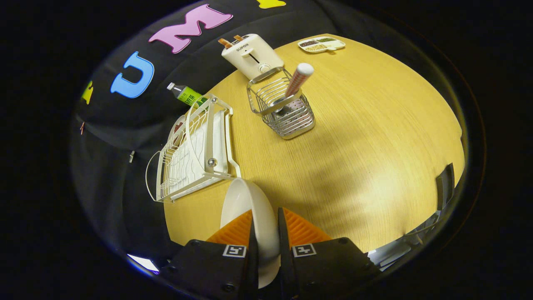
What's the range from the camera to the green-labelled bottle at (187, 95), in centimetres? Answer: 36.7 centimetres.
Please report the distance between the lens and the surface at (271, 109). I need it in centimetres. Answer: 14.4 centimetres.
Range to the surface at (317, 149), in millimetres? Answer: 204 millimetres.
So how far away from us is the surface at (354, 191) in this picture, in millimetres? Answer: 156 millimetres.
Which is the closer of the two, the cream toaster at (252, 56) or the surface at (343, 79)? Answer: The surface at (343, 79).
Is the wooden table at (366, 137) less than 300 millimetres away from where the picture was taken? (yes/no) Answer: Yes.
